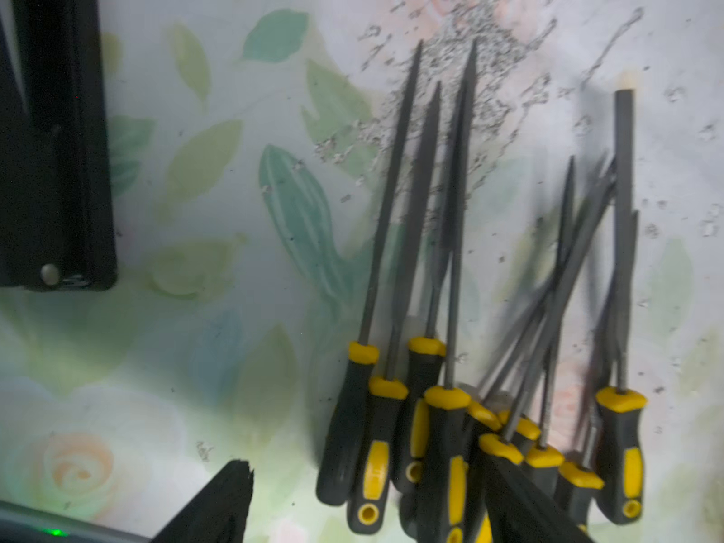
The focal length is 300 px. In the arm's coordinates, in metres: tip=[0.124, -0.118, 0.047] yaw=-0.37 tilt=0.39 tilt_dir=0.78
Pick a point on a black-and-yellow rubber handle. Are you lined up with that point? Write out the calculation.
Black-and-yellow rubber handle: pixel (619, 453)
Spot straight below the gripper: (358, 414)
Gap right in the image ≈ 0.114 m
Gap up in the image ≈ -0.023 m
Image right, in the arm's axes = (cos(yaw), sin(yaw)) = (cos(-0.37), sin(-0.37)) = (0.932, -0.362)
Image up, in the arm's axes = (-sin(yaw), cos(yaw)) = (0.362, 0.932)
Move = gap right × image right + gap up × image up = 0.114 × (0.932, -0.362) + (-0.023) × (0.362, 0.932) = (0.098, -0.063) m
New position = tip + move = (0.124, -0.118) + (0.098, -0.063) = (0.222, -0.181) m
Length of the move = √(0.098² + (-0.063)²) = 0.117 m
Lined up (within 0.02 m)? 0.117 ≥ 0.02, so no
